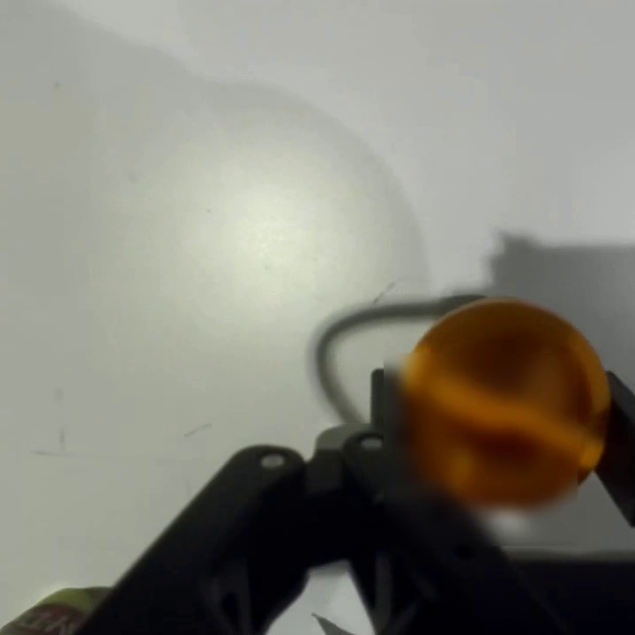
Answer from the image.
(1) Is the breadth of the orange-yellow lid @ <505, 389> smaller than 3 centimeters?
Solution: no
